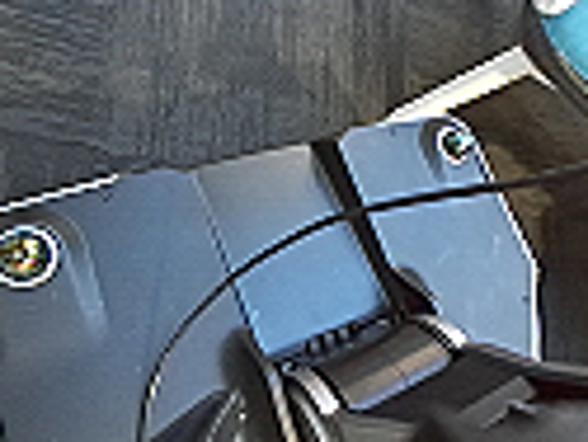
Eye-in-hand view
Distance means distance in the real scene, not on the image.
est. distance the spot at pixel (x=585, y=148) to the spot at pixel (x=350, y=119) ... 762 mm
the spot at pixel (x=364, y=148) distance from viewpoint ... 547 mm
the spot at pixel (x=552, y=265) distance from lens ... 1047 mm
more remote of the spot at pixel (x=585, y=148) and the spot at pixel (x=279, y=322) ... the spot at pixel (x=585, y=148)
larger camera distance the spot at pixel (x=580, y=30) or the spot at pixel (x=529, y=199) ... the spot at pixel (x=529, y=199)
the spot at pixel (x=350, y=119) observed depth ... 879 mm
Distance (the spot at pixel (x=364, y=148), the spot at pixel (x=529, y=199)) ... 705 mm
